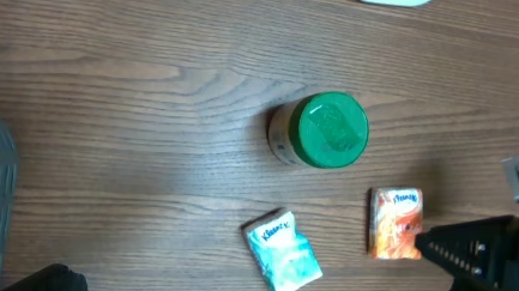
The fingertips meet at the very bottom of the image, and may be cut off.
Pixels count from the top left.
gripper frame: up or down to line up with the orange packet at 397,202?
down
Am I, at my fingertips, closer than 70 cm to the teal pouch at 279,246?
yes
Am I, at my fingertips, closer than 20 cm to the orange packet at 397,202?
no
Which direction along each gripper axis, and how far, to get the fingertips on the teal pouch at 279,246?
1.8 cm to the right, then 17.1 cm down, then 22.0 cm forward
